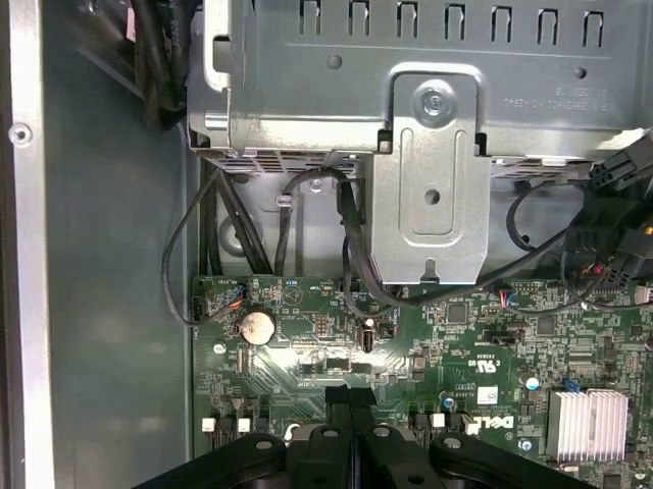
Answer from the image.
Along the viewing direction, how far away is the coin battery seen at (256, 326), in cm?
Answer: approx. 24.2cm
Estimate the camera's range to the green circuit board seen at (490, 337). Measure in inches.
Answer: approx. 10.0in
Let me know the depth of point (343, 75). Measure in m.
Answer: approx. 0.159m
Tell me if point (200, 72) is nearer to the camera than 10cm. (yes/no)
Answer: no
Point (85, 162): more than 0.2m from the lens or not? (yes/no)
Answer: no
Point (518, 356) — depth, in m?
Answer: approx. 0.258m
